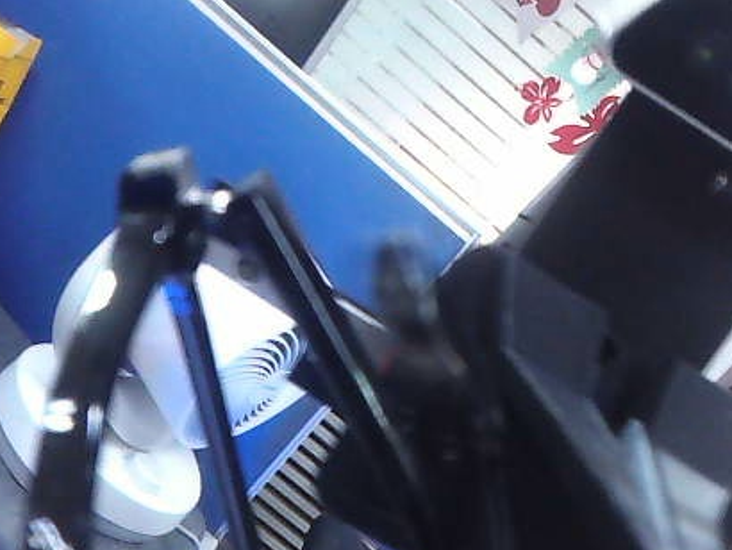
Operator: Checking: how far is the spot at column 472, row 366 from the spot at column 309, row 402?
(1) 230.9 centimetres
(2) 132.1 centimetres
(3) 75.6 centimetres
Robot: 3
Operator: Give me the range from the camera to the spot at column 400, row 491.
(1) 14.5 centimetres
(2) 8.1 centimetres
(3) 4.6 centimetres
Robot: 1
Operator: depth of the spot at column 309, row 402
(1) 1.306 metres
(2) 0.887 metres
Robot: 2
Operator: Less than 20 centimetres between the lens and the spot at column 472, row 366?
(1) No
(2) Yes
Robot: 2
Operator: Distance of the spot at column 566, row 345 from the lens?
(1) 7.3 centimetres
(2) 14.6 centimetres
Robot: 2
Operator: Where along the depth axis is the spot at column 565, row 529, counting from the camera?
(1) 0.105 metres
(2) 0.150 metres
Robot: 1
